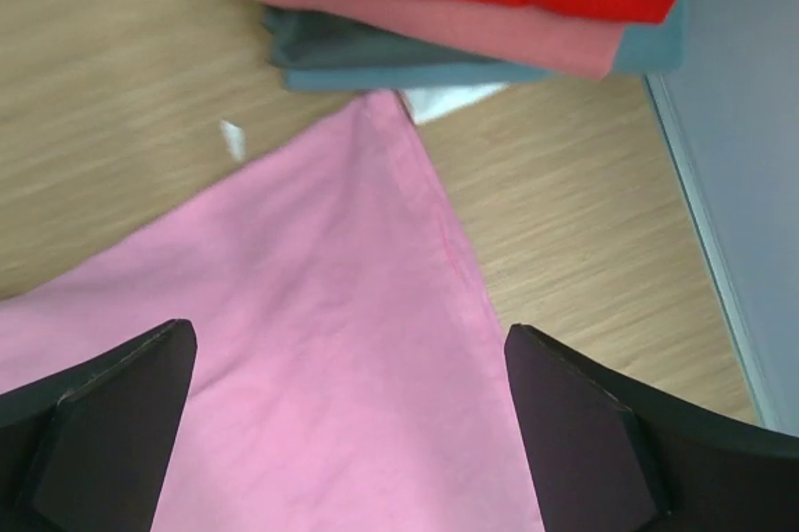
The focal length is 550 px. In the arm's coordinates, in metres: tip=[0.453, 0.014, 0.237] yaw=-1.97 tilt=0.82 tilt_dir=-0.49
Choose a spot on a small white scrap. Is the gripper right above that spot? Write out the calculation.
Small white scrap: pixel (233, 138)
Where the gripper would land: (316, 273)
Offset right in the picture ~ -0.057 m
Offset up in the picture ~ 0.092 m
Picture right, in the arm's axes = (cos(yaw), sin(yaw)) = (cos(-1.97), sin(-1.97)) = (-0.389, -0.921)
Picture up, in the arm's axes = (-sin(yaw), cos(yaw)) = (0.921, -0.389)
Move = offset right * picture right + offset up * picture up = -0.057 * (-0.389, -0.921) + 0.092 * (0.921, -0.389) = (0.107, 0.017) m
Goal = tip + move = (0.453, 0.014) + (0.107, 0.017) = (0.560, 0.031) m
Distance to move = sqrt(0.107**2 + 0.017**2) = 0.108 m
Lined up (within 0.02 m)? 0.108 >= 0.02, so no
